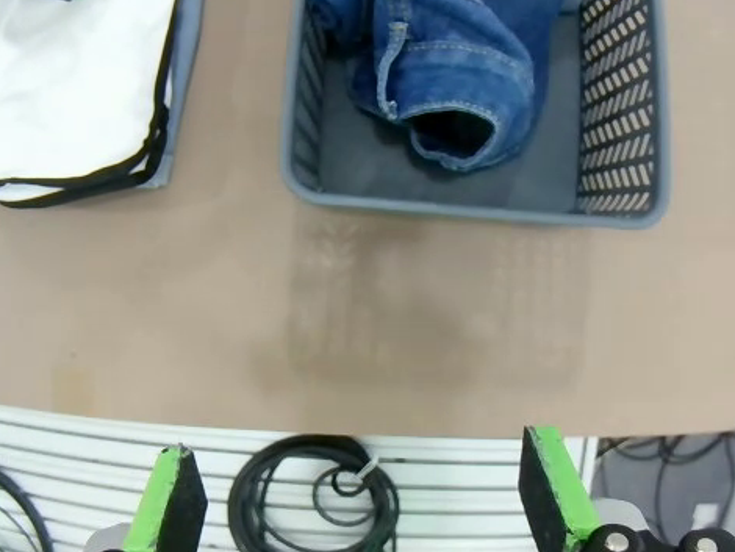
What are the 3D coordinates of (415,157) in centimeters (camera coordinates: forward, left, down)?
(42.1, -3.5, -8.9)

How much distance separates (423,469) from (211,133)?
392mm

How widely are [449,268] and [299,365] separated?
0.135 meters

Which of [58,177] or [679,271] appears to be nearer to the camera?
[58,177]

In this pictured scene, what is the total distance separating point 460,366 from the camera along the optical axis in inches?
16.96

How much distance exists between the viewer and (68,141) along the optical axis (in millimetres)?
362

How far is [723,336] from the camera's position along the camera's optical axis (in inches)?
17.07

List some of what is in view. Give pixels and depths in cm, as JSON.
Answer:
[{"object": "dark jeans", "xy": [433, 10], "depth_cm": 28.1}]

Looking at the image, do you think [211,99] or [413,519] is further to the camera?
[413,519]

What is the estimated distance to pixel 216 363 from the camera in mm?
427

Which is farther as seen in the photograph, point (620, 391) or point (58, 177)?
point (620, 391)

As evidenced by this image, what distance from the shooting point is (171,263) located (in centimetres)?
42.3

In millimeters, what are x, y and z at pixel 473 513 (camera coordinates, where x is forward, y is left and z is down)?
(580, -115, 259)

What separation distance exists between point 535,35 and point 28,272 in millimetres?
431

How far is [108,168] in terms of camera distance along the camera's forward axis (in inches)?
14.29

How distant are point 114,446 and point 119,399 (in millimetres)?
187

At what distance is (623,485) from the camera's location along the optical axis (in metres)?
1.362

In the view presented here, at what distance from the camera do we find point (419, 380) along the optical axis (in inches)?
16.95
